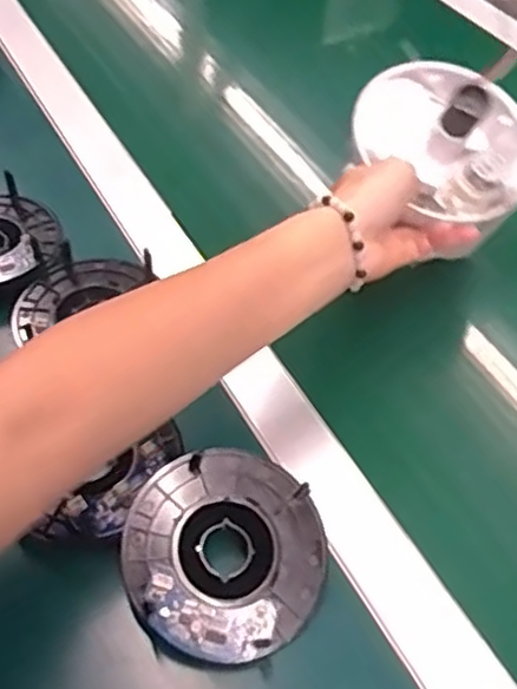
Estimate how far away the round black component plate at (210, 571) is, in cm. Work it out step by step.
Edges: (223, 448), (223, 666)
Physical size ≈ 11.0 cm
Size in the image = 666 - 448 = 218 px
Focal length ≈ 770 px
Depth = focal length · physical size / size in the image = 770 · 11.0 / 218 = 38.9 cm
